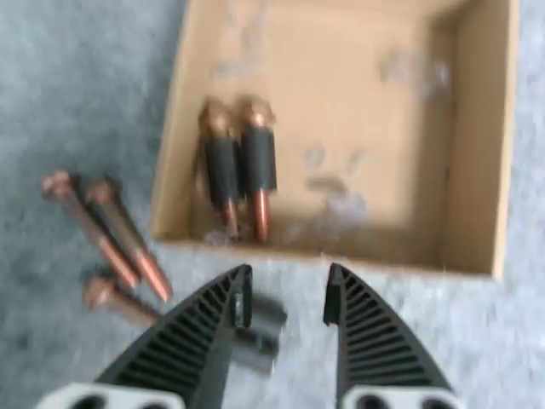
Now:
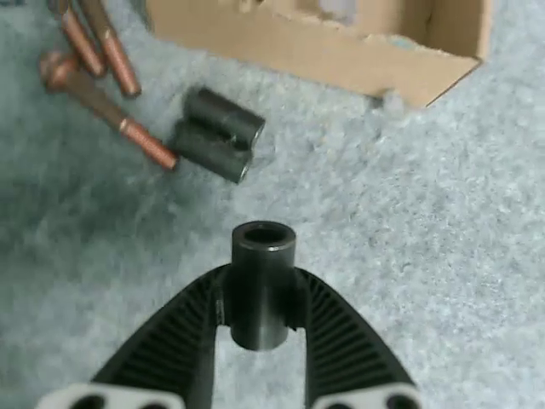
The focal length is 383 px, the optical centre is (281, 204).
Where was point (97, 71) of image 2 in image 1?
[132, 282]
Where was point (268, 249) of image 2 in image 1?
out of view
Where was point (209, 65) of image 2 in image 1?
[231, 255]
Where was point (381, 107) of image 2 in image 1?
[402, 276]
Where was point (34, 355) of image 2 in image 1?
out of view
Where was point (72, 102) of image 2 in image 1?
[116, 312]
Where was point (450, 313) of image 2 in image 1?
out of view
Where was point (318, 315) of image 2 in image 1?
on the gripper
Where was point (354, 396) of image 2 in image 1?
on the gripper
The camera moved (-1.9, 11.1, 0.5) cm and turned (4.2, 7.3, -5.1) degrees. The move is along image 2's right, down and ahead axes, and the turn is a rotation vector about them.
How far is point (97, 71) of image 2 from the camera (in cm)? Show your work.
Same point in image 1: (132, 282)
Lens distortion: small
Corrected for the turn = (132, 282) rotated by (-4.2, -7.3, 5.1) degrees = (61, 301)
Shift in y = 301 - 71 = 230 px
Pixels from centre = 301 - 204 = 97 px
Depth = (focal length · move down - pixels from centre · move ahead) / shift = (383 · 11.1 - 97 · 0.5) / 230 = (4251.3 - 48.5) / 230 = 4202.8 / 230 = 18.3 cm
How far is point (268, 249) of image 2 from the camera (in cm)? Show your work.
Same point in image 1: out of view, so can't triangulate
Depth by eye ≈ 10.6 cm
